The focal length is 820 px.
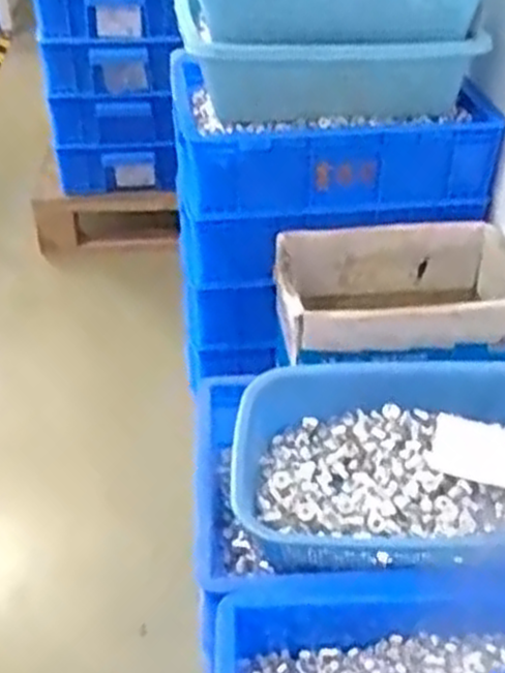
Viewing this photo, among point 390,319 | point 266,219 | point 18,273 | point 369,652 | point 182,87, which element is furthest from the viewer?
point 18,273

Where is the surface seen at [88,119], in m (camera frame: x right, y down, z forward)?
(-0.327, -0.433, 1.678)

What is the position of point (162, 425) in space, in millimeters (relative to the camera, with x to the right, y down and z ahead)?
(-163, 163, 1493)

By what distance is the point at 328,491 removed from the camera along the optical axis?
0.843m

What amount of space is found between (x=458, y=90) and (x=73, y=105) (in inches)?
34.25

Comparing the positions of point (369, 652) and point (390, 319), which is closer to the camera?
point (369, 652)

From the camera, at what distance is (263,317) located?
120.3cm

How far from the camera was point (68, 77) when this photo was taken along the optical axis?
162.6 centimetres

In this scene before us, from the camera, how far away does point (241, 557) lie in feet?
2.705

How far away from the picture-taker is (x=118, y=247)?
5.825ft

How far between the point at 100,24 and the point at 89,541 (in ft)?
3.129

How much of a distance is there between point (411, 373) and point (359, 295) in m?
0.237

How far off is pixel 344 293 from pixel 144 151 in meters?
0.751

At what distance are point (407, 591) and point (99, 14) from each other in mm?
1240

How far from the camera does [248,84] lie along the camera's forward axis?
3.322 feet

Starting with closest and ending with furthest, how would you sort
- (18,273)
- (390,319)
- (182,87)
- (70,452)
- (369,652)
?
1. (369,652)
2. (390,319)
3. (182,87)
4. (70,452)
5. (18,273)

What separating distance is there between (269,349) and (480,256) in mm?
336

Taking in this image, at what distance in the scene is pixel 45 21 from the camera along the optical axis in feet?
5.131

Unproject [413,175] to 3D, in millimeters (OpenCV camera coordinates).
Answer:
(211, -210, 1079)

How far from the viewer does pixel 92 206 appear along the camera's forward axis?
1787 mm

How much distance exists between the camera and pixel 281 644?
74.0 cm

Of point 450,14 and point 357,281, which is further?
point 357,281

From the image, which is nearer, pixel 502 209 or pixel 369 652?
pixel 369 652
